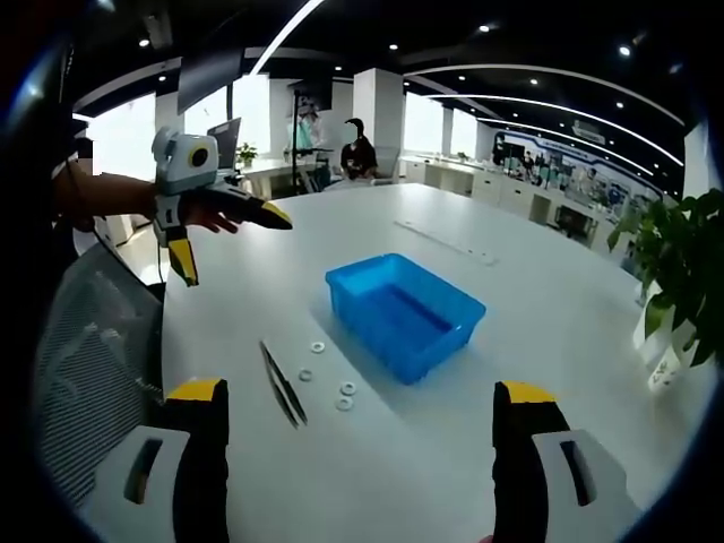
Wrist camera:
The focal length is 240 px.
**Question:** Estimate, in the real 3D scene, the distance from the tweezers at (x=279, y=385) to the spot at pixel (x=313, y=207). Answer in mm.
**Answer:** Straight line: 642 millimeters.

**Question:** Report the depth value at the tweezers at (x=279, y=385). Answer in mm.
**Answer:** 213 millimeters, roughly.

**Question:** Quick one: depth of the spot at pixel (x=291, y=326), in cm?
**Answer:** Approximately 28.8 centimeters.

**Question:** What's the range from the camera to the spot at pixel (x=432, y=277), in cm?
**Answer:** That's 30.5 centimeters.

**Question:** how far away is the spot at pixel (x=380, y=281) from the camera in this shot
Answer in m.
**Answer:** I'd estimate 0.355 meters.

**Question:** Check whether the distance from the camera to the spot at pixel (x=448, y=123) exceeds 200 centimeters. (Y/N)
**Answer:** Y

